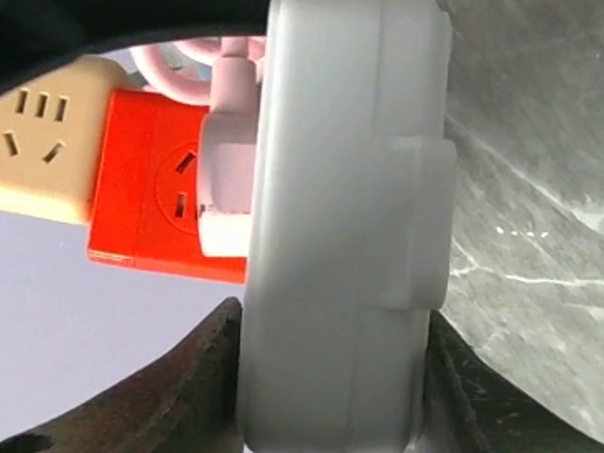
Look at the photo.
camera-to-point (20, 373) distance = 606 millimetres
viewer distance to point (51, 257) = 636 millimetres
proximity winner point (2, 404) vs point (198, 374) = point (198, 374)
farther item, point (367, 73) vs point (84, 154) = point (84, 154)
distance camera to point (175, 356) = 113 millimetres
